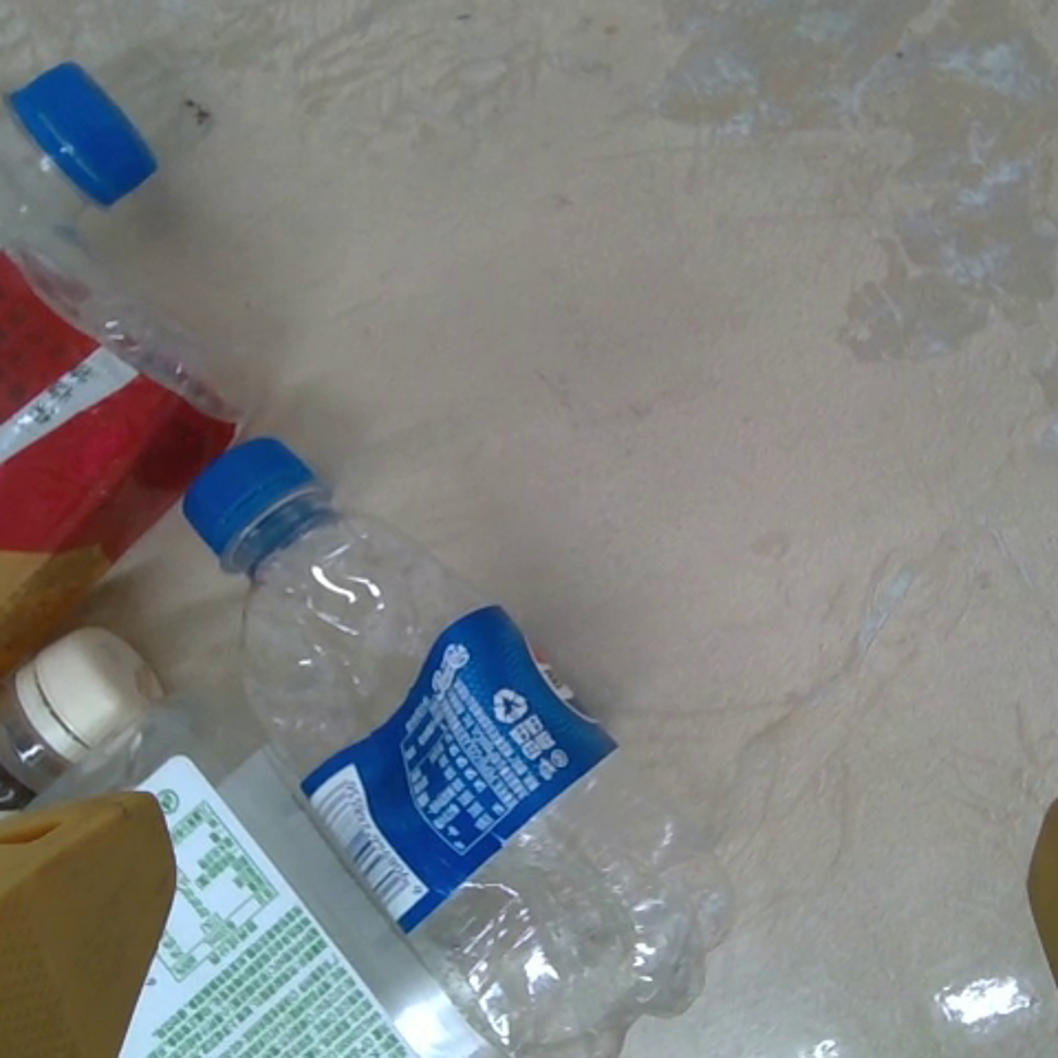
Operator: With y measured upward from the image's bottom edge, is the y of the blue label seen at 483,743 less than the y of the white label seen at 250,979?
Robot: no
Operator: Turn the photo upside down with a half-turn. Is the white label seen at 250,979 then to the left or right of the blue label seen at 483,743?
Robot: right
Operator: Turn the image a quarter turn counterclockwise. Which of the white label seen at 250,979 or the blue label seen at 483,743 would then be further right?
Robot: the white label
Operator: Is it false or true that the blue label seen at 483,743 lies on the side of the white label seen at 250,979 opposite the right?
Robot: false
